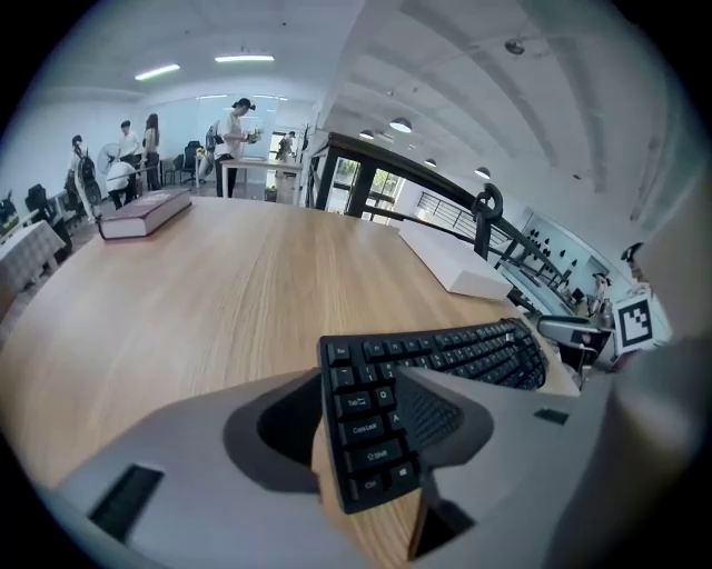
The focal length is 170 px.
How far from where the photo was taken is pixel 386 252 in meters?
0.40

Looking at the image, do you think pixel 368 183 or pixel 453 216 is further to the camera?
pixel 453 216

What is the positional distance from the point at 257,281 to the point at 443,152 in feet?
27.98

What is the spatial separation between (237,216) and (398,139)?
7.58 meters

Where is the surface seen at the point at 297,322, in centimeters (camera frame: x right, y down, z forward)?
(-6.5, 4.3, 17.9)

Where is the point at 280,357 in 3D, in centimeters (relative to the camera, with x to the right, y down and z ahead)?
(-7.1, 6.9, 14.3)

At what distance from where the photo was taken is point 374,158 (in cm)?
52.6

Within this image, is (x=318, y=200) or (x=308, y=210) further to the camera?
(x=318, y=200)

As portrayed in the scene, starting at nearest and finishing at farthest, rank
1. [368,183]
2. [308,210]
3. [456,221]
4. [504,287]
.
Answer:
[504,287]
[308,210]
[368,183]
[456,221]

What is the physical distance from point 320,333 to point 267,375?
69 mm

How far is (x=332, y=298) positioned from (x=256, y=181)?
5441mm

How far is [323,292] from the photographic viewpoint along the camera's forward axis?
9.01 inches

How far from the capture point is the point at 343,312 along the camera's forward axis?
0.21 meters

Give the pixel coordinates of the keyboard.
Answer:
(445,350)

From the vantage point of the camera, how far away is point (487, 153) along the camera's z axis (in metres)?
3.96

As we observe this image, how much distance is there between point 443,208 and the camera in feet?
21.52

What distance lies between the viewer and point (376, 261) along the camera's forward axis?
34.8cm

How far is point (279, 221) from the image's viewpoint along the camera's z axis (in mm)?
376
